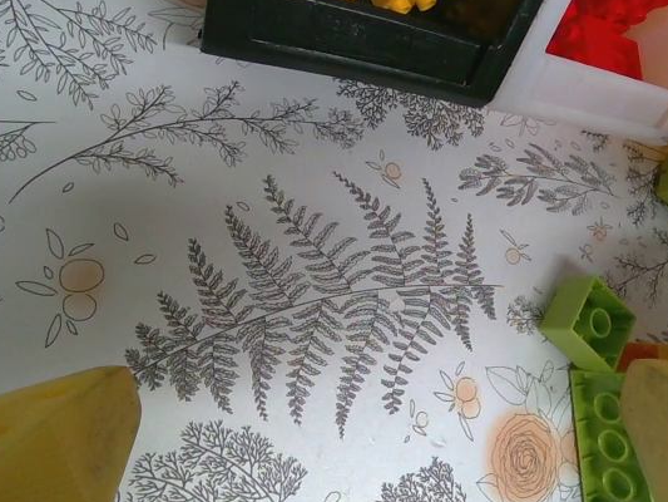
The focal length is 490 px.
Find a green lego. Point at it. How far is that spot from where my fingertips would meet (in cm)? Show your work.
Where the fingertips would meet: at (379, 385), depth ≈ 9.4 cm
Green lego: at (587, 321), depth ≈ 22.0 cm
Ahead = object depth - fingertip depth = 22.0 - 9.4 = 12.6 cm
Right of the fingertips ≈ 9.6 cm
Down from the fingertips ≈ 1.8 cm
Distance = sqrt(ahead^2 + right^2 + down^2) = sqrt(12.6^2 + 9.6^2 + 1.8^2) = 15.9 cm
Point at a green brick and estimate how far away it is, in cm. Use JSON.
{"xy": [612, 478], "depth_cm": 21.6}
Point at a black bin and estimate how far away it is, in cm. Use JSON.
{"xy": [450, 52], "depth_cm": 19.2}
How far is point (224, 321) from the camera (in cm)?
17.4
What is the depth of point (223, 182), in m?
0.184
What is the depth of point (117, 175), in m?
0.169
